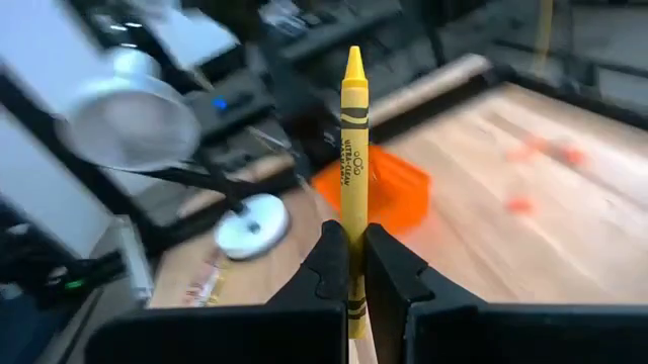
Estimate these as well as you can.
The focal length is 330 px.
Prompt: The yellow crayon at (352, 152) and point (436, 64): which is further from the camera? Reply in plain English.
Response: Between the yellow crayon at (352, 152) and point (436, 64), the greater distance from the camera belongs to point (436, 64).

Prompt: I'd like to know how much farther point (384, 127) is than point (376, 263) from where the camera is. Reply in plain English.
Response: Point (384, 127) sits deeper in the scene than point (376, 263), by 22.4 inches.

Prompt: How far back from the lens is point (175, 133)? Reply in plain English.
Response: Point (175, 133) appears at a camera distance of 16.5 inches.

Prompt: Length of the straight line joining the yellow crayon at (352, 152) and point (58, 321)? Reply in plain English.
Response: From the yellow crayon at (352, 152) to point (58, 321) it is 68.3 inches.

